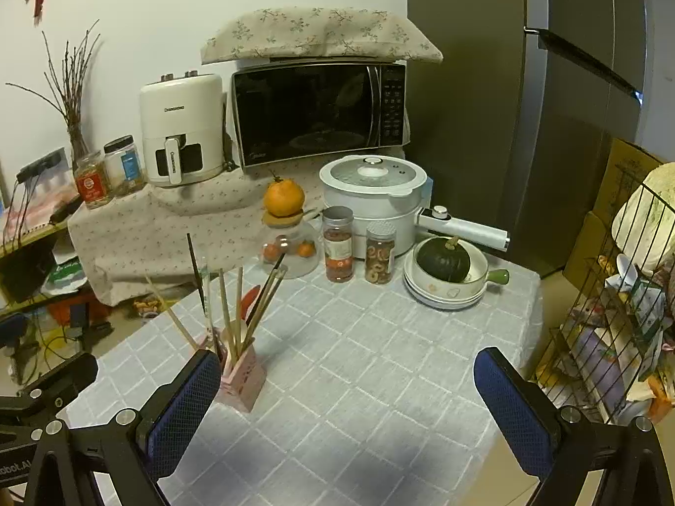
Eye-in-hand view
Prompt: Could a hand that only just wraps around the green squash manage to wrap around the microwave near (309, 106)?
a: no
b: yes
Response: a

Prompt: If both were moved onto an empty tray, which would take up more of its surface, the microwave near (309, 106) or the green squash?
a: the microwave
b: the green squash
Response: a

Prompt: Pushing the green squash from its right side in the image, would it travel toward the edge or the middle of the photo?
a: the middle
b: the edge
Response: a

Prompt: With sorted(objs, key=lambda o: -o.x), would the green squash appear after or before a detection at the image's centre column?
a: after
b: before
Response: b

